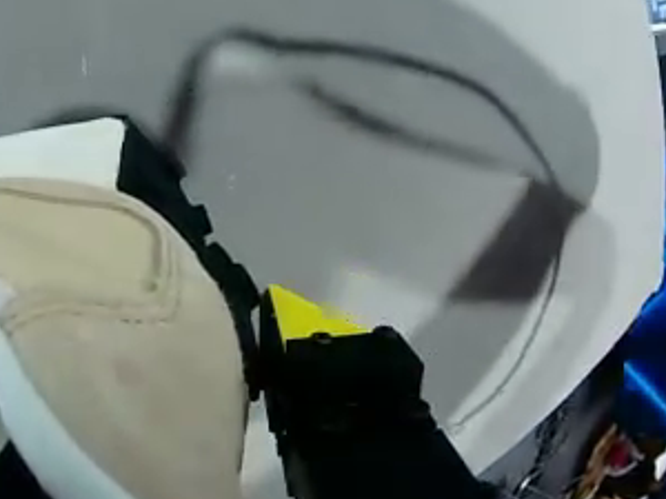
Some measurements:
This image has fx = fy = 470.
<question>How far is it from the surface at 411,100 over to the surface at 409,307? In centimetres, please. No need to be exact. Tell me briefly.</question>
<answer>It comes to 13 cm.</answer>
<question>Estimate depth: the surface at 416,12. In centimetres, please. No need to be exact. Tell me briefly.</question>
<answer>Roughly 27 cm from the viewpoint.</answer>
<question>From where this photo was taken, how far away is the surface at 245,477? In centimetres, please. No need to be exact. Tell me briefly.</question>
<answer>I'd say 27 cm.</answer>
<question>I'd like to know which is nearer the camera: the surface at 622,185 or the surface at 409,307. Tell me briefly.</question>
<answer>The nearer one is the surface at 409,307.</answer>
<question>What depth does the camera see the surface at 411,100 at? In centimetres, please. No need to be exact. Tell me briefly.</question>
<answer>Approximately 28 cm.</answer>
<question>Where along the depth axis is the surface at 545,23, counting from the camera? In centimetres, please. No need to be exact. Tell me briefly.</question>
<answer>Its depth is about 34 cm.</answer>
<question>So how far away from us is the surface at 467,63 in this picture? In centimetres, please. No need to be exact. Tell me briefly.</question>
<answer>30 cm.</answer>
